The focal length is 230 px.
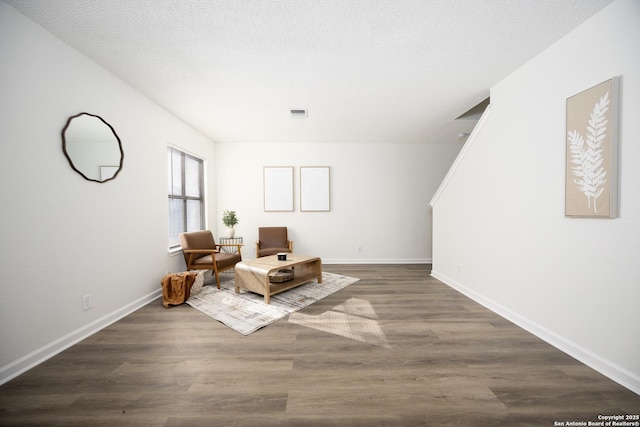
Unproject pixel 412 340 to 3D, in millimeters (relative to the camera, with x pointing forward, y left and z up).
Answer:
(2074, -824, -1131)

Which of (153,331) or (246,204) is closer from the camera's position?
(153,331)

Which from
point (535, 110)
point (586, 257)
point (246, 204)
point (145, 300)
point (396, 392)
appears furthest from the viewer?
point (246, 204)

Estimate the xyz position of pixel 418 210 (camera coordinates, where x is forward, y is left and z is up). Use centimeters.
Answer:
(522, -221, 7)

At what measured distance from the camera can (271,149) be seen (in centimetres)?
511

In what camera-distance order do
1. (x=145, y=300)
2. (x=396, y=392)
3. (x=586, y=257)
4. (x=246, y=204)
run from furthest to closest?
(x=246, y=204)
(x=145, y=300)
(x=586, y=257)
(x=396, y=392)

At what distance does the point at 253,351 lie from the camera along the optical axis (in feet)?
6.34

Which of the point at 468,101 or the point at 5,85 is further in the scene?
the point at 468,101

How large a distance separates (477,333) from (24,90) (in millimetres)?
4273

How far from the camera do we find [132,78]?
8.49 ft

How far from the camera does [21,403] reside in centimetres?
141

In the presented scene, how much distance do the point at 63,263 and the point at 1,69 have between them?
4.87ft

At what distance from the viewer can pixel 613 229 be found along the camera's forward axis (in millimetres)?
1633

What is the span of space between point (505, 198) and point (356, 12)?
2.36 metres

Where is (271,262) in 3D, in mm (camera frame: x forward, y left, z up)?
(3301, 687, -695)

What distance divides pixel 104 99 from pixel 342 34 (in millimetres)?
2497

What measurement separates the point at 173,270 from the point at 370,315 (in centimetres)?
295

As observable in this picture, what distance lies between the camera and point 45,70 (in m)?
1.90

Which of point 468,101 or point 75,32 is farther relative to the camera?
point 468,101

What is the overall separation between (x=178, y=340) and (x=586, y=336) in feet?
11.0

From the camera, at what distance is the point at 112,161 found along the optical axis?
2.50 m

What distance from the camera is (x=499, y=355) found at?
187 cm

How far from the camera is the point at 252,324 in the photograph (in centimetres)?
236
